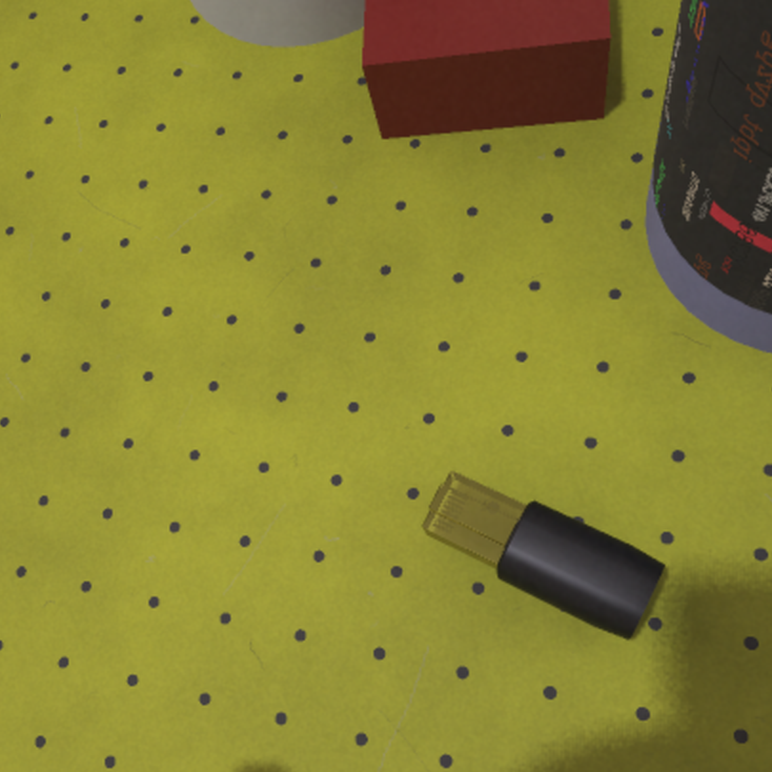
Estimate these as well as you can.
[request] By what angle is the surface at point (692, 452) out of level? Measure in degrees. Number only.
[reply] 0
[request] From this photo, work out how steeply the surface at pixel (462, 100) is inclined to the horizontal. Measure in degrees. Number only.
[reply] 90
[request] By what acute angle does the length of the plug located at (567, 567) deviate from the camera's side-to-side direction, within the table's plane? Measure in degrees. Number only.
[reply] 28
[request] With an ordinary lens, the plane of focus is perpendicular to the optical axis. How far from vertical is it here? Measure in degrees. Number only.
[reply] 67
